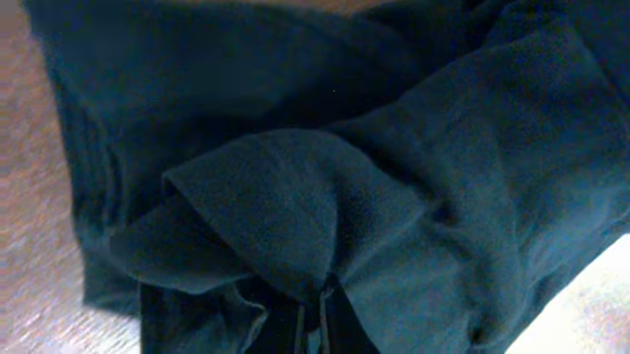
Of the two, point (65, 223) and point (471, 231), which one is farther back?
point (471, 231)
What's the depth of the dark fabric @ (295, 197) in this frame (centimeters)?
10.7 cm
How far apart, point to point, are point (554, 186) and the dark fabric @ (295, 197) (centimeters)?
14.3 cm
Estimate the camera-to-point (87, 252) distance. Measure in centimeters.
10.4 cm
